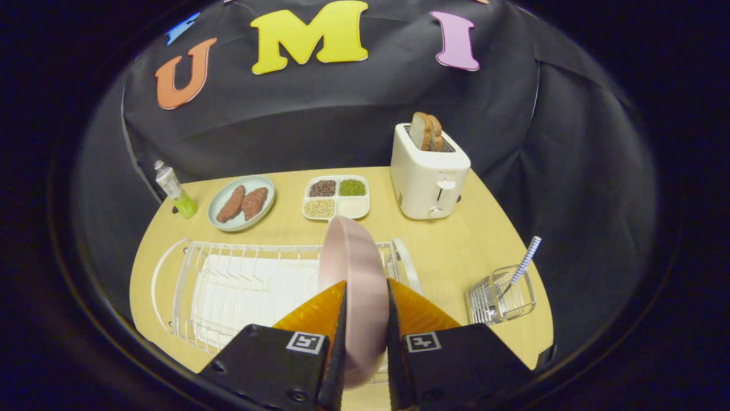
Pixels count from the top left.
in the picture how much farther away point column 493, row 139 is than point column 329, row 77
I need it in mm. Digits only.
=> 217
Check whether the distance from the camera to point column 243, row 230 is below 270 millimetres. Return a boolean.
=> false
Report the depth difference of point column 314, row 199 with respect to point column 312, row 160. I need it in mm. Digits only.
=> -162
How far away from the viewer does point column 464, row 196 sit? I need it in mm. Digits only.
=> 515
